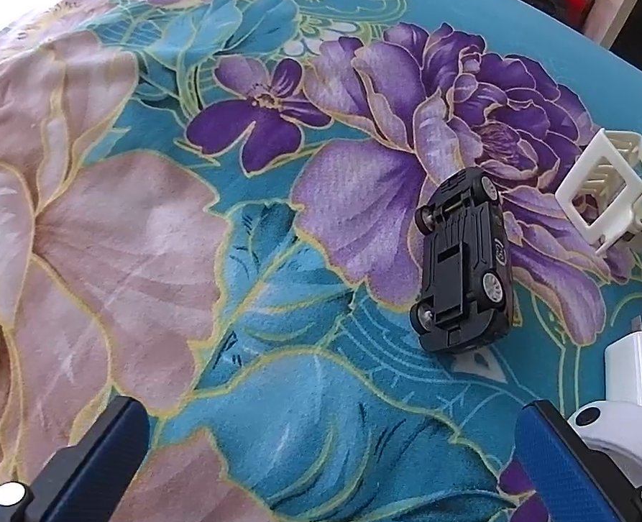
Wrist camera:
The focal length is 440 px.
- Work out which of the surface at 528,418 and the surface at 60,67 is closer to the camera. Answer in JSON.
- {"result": "surface at 528,418"}
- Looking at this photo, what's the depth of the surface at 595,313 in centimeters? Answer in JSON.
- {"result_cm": 16.4}
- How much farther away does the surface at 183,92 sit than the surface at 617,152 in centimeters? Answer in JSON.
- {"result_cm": 4.3}
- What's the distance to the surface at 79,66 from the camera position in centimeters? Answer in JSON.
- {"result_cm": 19.1}
